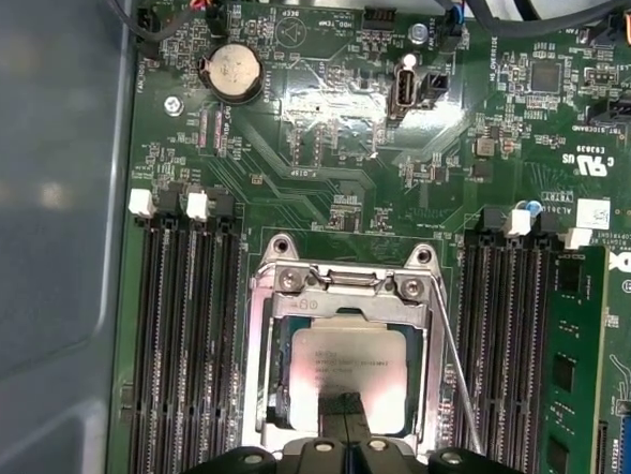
Prompt: Tell me how far into the scene the surface at <98, 287> sits, measured from the camera. (in centimeters) Digits only.
Response: 16

Prompt: Could you estimate how far the coin battery located at <230, 69> is from the camera in centimeters? Digits only.
Response: 16

Prompt: I'm wondering how far the silver cpu cover located at <269, 335> is from the green memory stick located at <570, 368>. (in centimeters) Digits only.
Response: 11

Prompt: From the surface at <98, 287>, how far is the coin battery located at <230, 69> in centimeters? Digits only.
Response: 10

Prompt: How far does the camera sit from the green memory stick located at <570, 368> in centimeters? Digits only.
Response: 14

